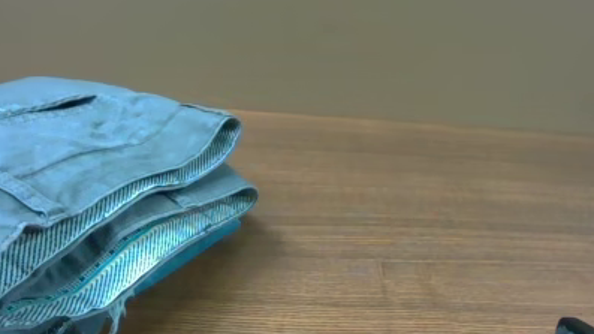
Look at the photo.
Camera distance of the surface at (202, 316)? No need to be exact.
32 cm

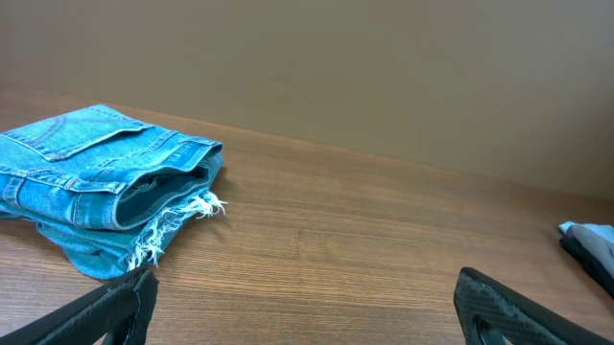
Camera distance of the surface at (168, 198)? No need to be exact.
31 cm

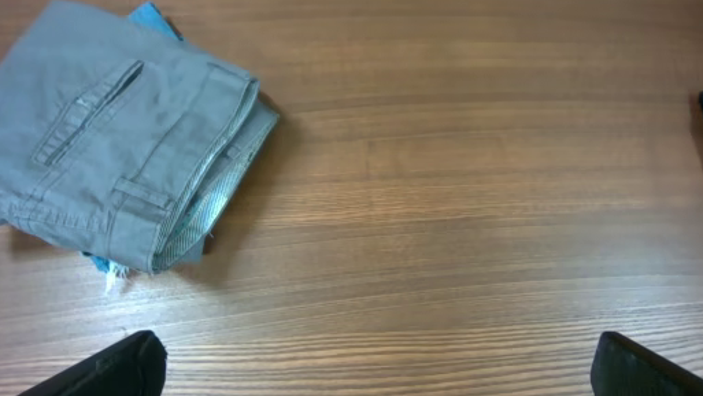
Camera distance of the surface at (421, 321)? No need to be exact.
47 cm

